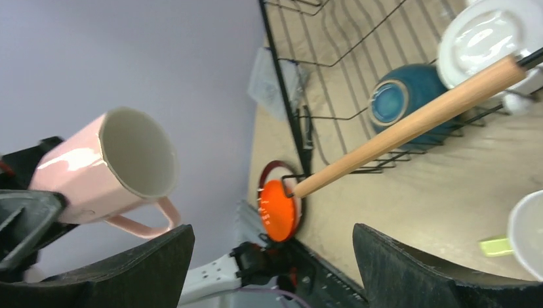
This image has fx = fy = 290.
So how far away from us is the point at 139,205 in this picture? About 9.2 in.
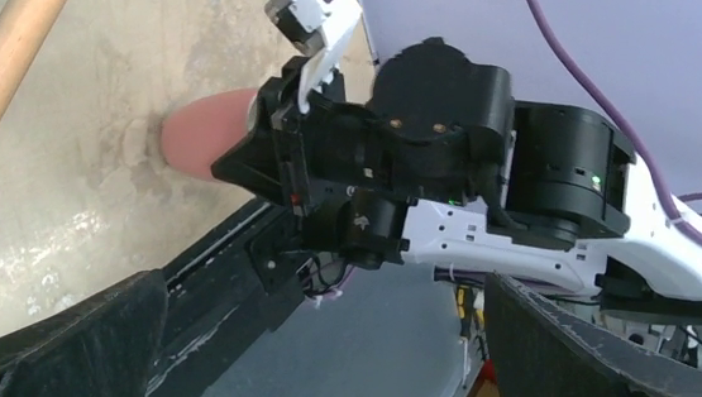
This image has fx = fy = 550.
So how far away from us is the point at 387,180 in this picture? About 14.0 in.
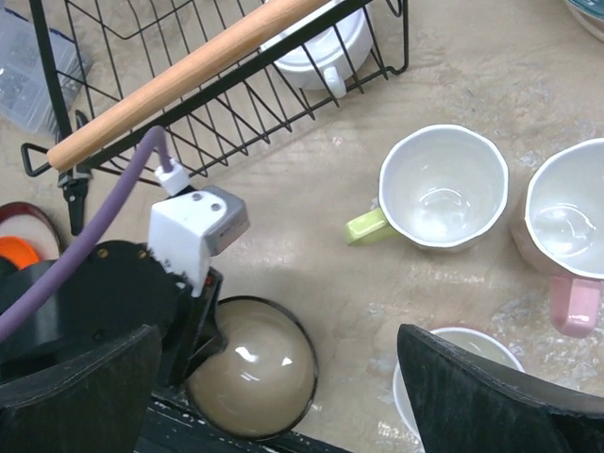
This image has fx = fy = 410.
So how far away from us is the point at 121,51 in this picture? About 21.7 in.
